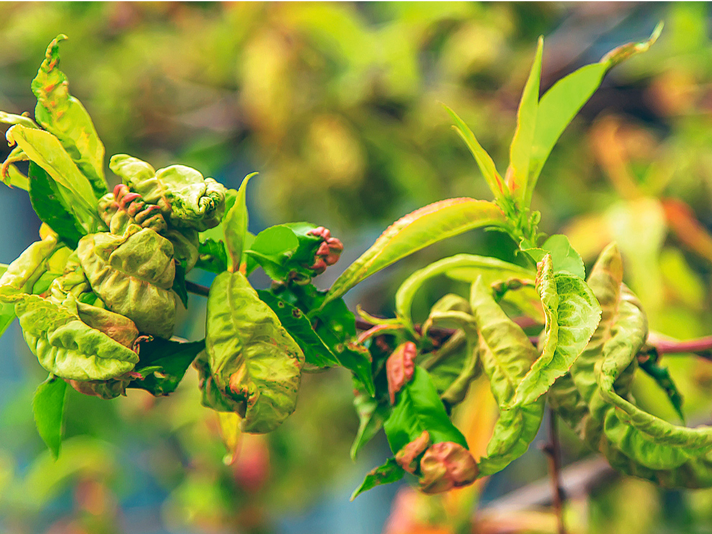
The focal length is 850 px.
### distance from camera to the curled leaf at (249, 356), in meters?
Seen from the camera, the curled leaf at (249, 356) lies at a depth of 0.339 meters.

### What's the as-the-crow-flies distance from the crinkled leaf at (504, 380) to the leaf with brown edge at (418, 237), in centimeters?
The distance from the crinkled leaf at (504, 380) to the leaf with brown edge at (418, 237) is 7.0 centimeters.

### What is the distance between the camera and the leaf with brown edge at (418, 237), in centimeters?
In this image, the depth of the leaf with brown edge at (418, 237) is roughly 36.4 centimeters.

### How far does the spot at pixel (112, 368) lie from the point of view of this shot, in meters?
Seen from the camera, the spot at pixel (112, 368) lies at a depth of 0.316 meters.

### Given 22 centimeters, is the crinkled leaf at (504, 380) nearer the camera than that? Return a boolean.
False

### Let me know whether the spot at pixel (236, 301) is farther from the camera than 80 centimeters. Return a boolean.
False

